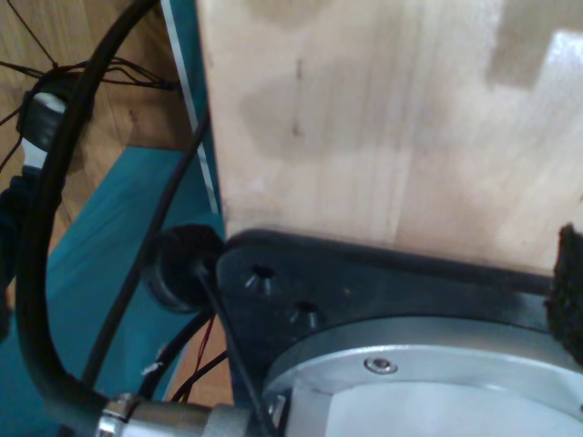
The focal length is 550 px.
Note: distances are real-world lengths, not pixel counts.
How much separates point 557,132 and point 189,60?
69.7 centimetres

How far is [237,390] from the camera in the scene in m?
0.179

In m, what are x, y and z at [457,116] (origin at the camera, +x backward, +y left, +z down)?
(-0.101, -0.030, -0.019)

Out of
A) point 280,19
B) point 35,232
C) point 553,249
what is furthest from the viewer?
point 35,232

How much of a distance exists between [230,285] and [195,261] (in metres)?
0.012

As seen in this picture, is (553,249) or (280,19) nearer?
(280,19)

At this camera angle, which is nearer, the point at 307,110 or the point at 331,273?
the point at 307,110

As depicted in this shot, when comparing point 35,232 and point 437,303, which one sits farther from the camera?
point 35,232

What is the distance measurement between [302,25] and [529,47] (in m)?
0.037

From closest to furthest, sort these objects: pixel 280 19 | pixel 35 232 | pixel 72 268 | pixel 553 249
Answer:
1. pixel 280 19
2. pixel 553 249
3. pixel 35 232
4. pixel 72 268

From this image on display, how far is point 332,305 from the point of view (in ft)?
0.462

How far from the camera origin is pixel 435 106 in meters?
0.100

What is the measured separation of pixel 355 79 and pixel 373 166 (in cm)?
2.0

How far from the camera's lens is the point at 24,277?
18.9 centimetres

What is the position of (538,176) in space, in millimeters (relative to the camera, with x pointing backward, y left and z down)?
(-106, -47, -9)

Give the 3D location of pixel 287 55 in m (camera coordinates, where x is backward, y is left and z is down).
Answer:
(-0.099, 0.000, -0.030)

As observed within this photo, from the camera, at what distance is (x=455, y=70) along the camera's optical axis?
9.5 cm

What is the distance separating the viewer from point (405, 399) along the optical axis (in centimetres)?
13.7

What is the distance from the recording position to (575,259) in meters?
0.121

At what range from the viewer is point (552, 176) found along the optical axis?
0.106 m

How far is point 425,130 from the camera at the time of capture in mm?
104

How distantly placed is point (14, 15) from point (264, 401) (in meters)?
0.967

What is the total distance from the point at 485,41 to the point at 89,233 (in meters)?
0.993
